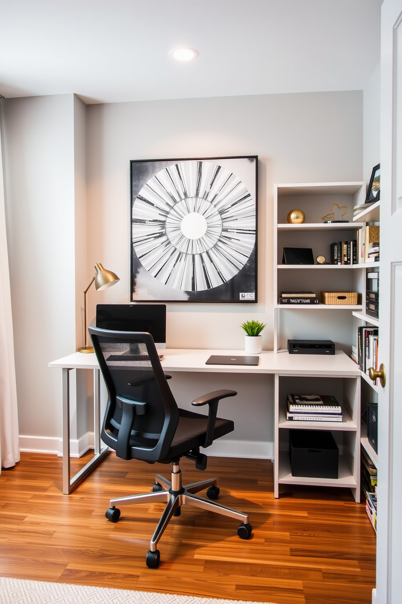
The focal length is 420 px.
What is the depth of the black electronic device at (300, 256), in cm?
277.7
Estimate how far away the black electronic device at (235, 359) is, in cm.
258.6
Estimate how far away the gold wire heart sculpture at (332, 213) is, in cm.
286.7
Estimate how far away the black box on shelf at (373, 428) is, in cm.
222.1
